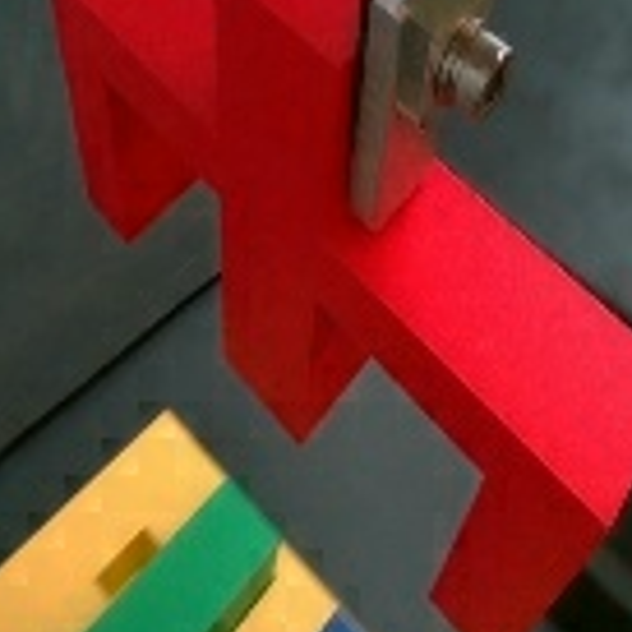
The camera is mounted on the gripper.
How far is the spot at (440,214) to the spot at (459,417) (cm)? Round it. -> Around 3 centimeters
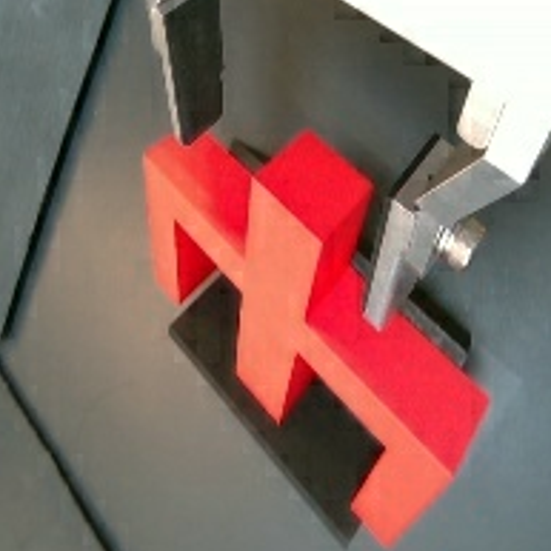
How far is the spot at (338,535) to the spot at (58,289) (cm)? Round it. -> Around 24 centimeters
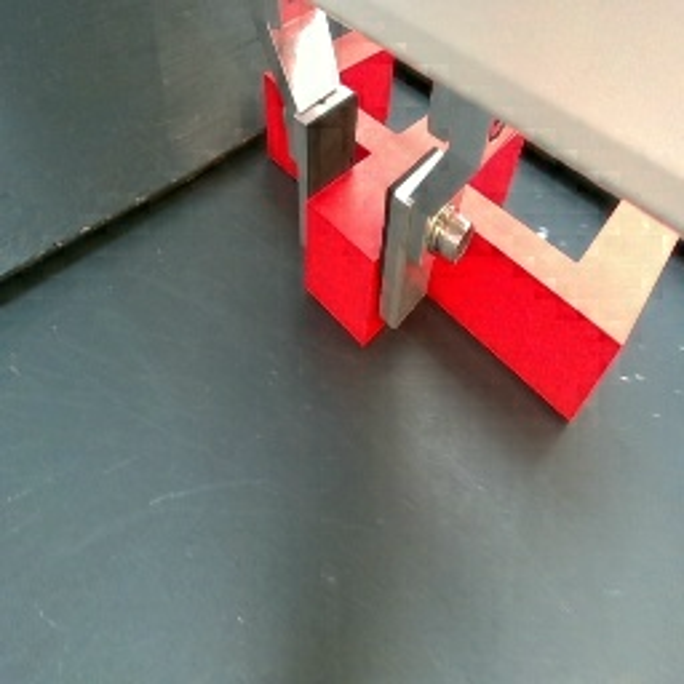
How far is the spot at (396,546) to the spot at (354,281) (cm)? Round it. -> Around 7 centimeters
